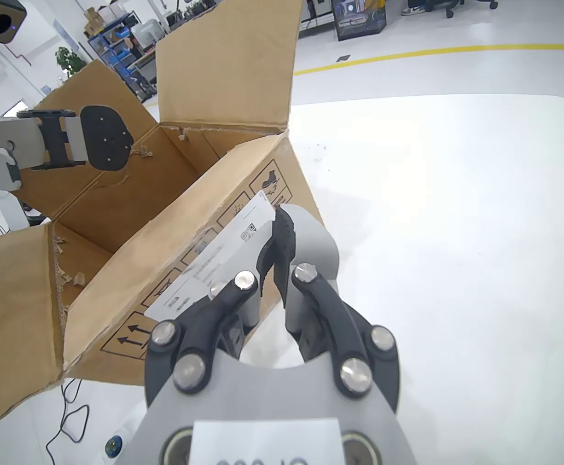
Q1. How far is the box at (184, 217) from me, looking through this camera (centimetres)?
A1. Approx. 17 centimetres.

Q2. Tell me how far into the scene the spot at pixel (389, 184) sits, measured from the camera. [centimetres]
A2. Approx. 31 centimetres.

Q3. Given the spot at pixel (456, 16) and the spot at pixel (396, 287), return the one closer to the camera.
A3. The spot at pixel (396, 287).

